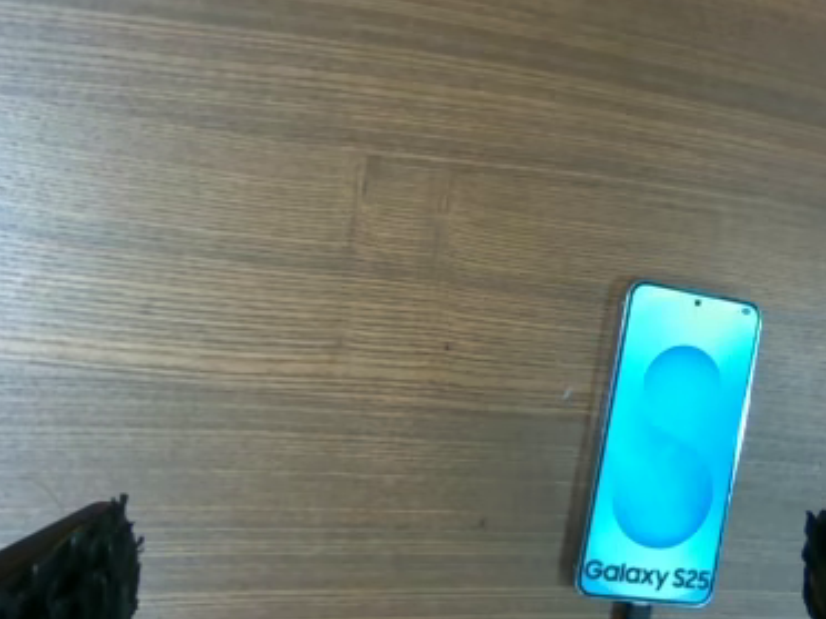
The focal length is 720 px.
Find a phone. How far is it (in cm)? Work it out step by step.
Pixel: (689, 338)
Opposite edges: (643, 602), (695, 294)
Apparent span = √((695 - 643)² + (602 - 294)²) = 312 px
Actual span ≈ 14.4 cm
Distance from the camera = focal length · actual span / apparent span = 720 · 14.4 / 312 = 33.2 cm
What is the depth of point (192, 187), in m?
0.29
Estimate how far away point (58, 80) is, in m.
0.27
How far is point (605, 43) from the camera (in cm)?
33.1
